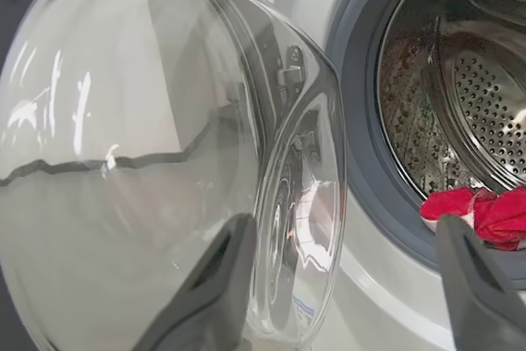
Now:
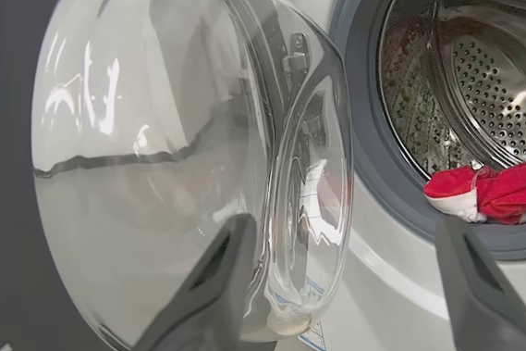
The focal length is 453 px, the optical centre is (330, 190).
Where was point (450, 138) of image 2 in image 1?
[449, 154]
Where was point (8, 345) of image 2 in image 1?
out of view
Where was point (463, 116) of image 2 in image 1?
[463, 133]
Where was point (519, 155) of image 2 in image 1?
[518, 174]
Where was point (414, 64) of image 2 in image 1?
[414, 78]
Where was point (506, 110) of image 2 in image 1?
[506, 128]
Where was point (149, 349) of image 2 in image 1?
on the gripper
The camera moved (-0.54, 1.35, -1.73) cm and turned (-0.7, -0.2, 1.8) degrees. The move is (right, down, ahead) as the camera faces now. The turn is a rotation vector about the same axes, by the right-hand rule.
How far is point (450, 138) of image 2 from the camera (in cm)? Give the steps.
Match in image 1: (449, 154)
Lens distortion: small
Without the rotation = (449, 154) rotated by (0.7, 0.2, -1.8) degrees = (450, 145)
Parallax in y = 145 - 138 = 7 px, too small to triangulate
Depth by eye ≈ 79.8 cm
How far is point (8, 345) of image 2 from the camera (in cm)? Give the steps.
Match in image 1: out of view, so can't triangulate
Depth by eye ≈ 18.0 cm
